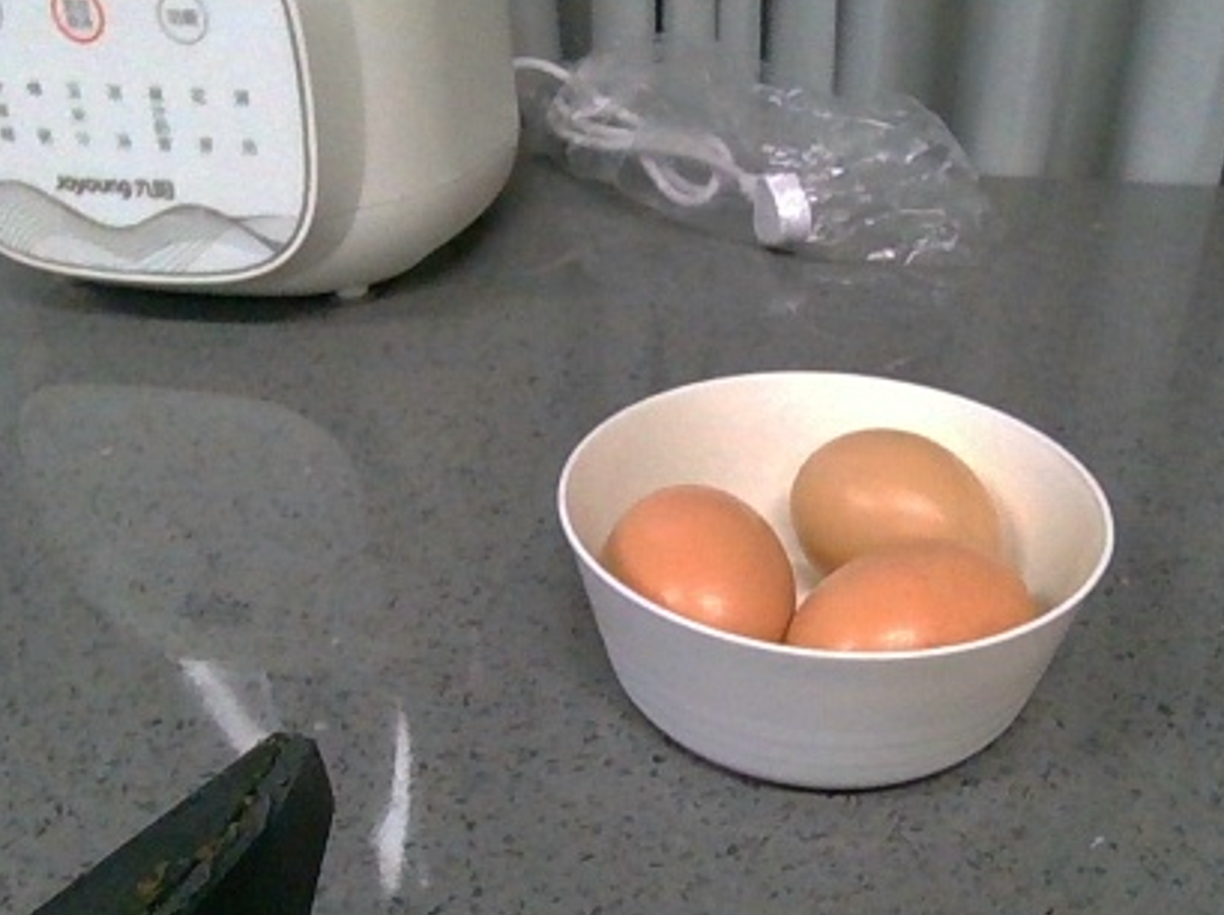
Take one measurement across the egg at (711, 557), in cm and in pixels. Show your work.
Physical size ≈ 4.2 cm
Edge pixels: (623, 513), (795, 599)
Size in pixels = √((795 - 623)² + (599 - 513)²) = 192 px
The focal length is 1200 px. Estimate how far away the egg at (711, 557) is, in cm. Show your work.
Distance from the camera = focal length × physical size / size in pixels = 1200 × 4.2 / 192 = 26.2 cm
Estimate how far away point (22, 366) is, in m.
0.427
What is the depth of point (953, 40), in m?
0.663
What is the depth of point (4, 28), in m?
0.400
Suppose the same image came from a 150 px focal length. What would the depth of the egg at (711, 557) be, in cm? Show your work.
Distance from the camera = focal length × physical size / size in pixels = 150 × 4.2 / 192 = 3.3 cm
